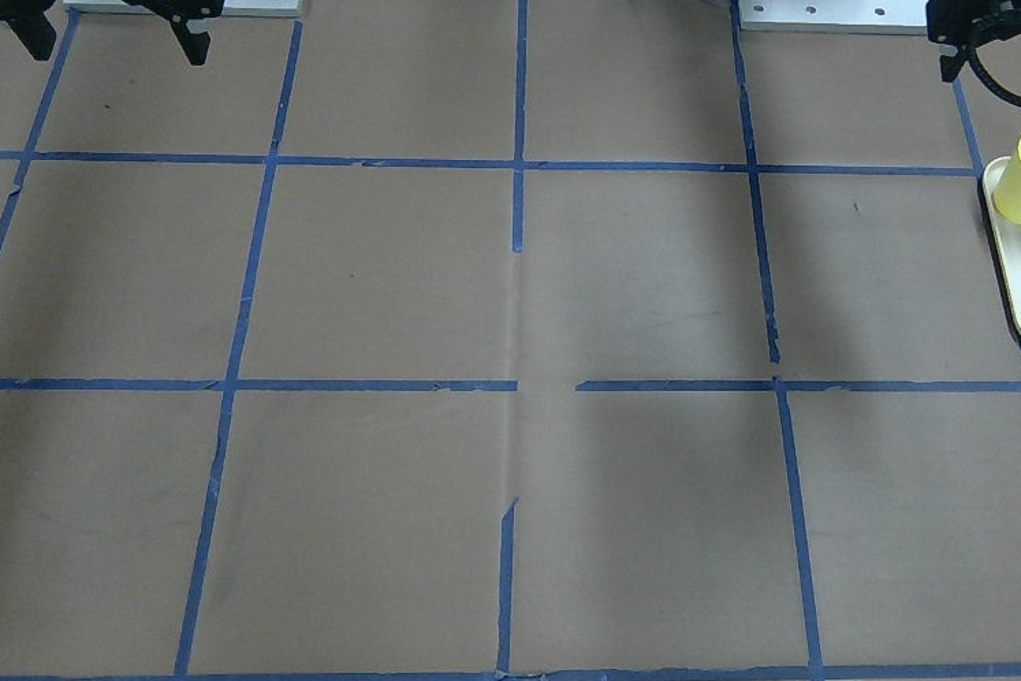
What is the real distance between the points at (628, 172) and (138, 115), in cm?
50.7
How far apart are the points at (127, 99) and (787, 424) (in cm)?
74.0
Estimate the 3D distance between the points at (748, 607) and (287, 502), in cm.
38.9
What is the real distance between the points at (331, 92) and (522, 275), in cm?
29.8
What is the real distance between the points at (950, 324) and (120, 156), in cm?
82.7
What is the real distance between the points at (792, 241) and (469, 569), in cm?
43.3
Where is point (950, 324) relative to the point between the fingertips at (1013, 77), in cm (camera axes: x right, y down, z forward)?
5.3, 19.0, 25.5
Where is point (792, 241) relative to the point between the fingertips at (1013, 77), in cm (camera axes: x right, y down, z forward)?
-8.9, 11.1, 29.3
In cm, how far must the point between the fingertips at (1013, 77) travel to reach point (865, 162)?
34.5
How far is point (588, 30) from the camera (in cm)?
106.2
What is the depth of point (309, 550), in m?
0.772
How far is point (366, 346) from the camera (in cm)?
86.6
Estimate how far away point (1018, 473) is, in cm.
83.3
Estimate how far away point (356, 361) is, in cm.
86.1
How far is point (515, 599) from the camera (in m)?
0.763
